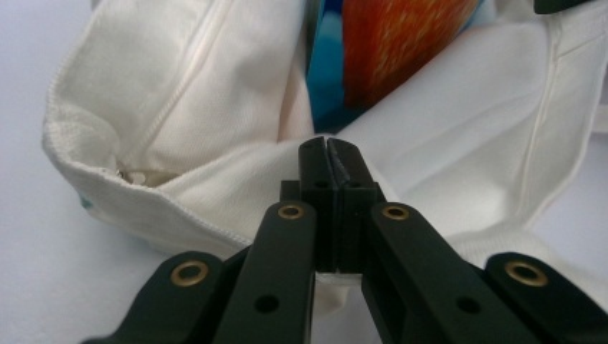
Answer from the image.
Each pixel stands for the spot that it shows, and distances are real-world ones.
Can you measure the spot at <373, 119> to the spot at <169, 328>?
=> approx 5.0 in
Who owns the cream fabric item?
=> I can't tell from the photo.
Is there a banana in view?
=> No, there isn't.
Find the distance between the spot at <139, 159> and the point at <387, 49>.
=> I get 4.4 in.
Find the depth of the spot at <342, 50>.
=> 4.8 in from the camera.
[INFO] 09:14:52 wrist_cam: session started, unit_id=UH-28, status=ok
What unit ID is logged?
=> The logged unit ID is UH-28.
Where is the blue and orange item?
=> It is in the folds of the cream fabric item, beyond the gripper's tips.
